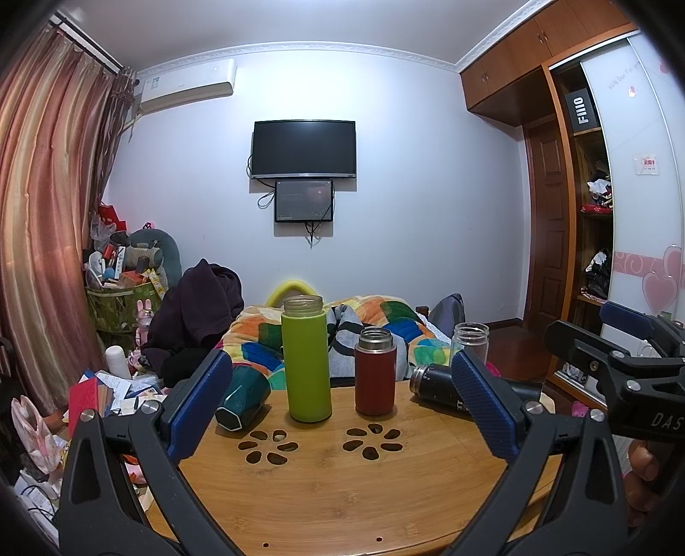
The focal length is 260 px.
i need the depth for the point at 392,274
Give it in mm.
2003
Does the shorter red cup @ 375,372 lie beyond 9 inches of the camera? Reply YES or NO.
YES
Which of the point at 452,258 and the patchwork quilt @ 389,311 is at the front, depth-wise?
patchwork quilt @ 389,311
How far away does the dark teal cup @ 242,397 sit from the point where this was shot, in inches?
12.3
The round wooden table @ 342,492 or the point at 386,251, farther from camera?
point at 386,251
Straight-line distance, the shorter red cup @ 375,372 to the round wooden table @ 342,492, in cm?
17.3
